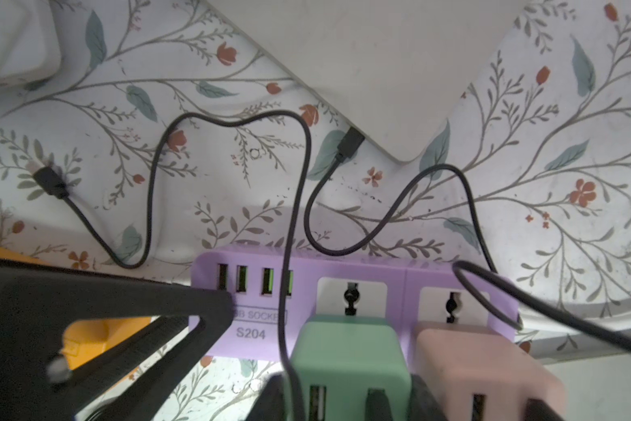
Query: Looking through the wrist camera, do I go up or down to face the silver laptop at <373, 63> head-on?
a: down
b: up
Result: b
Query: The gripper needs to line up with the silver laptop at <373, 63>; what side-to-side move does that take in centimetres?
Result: 1.3 centimetres right
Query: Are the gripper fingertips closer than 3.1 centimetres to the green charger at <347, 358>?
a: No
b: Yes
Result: b
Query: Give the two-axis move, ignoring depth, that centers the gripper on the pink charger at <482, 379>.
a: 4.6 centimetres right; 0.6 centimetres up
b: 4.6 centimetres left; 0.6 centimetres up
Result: a
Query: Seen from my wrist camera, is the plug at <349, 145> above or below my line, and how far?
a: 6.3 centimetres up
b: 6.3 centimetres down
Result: a
